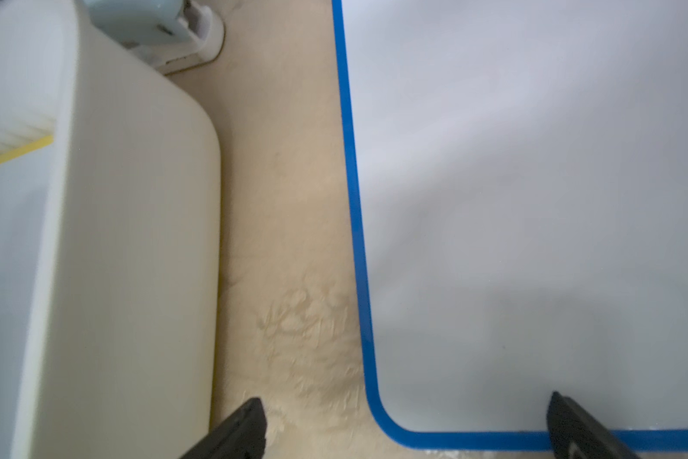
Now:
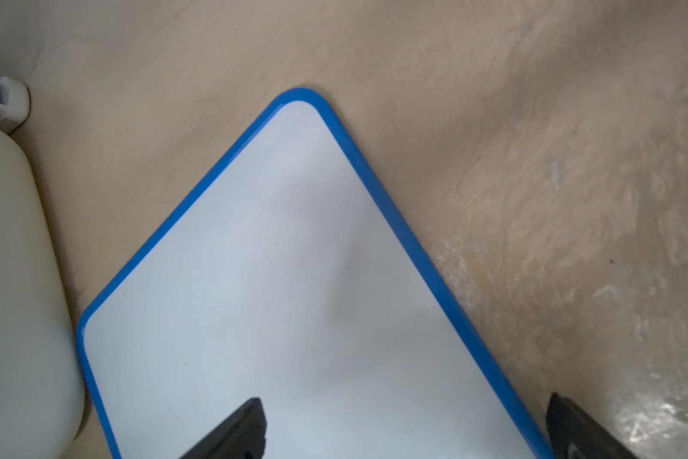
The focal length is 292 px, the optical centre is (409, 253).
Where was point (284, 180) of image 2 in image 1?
[587, 274]
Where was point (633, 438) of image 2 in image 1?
out of view
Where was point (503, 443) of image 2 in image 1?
out of view
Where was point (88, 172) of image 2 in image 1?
[277, 146]
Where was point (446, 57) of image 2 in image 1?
out of view
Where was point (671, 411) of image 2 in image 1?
out of view
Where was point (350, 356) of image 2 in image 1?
out of view
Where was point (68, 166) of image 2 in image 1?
[250, 128]
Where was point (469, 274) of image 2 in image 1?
out of view
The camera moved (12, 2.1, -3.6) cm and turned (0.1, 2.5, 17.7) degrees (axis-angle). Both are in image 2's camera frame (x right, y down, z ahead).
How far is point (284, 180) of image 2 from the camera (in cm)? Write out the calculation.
Match in image 1: (587, 274)
Lens distortion: small
Corrected for the turn = (587, 274) rotated by (-0.1, -2.5, -17.7) degrees = (568, 222)
Shift in x = 568 - 284 = 284 px
Pixels from centre = 568 - 409 = 159 px
Depth = (focal length * move right - pixels from centre * move ahead) / shift = (292 * 12 - 159 * (-3.6)) / 284 = (3504 - (-572.4)) / 284 = 4076.4 / 284 = 14.4 cm
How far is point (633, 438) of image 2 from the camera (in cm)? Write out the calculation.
Match in image 1: out of view, so can't triangulate
Depth by eye ≈ 9.8 cm
